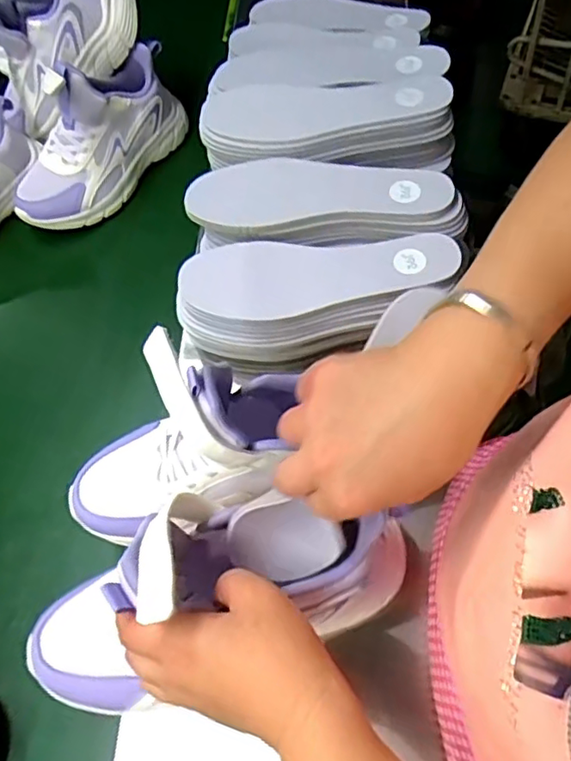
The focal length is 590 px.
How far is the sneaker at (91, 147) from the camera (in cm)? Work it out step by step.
Edges: (69, 65), (69, 230)
True size parallel to the image plane ~ 18.3 cm
Apparent size = 230 - 65 = 165 px
Depth = focal length * true size / apparent size = 590 * 18.3 / 165 = 65.4 cm
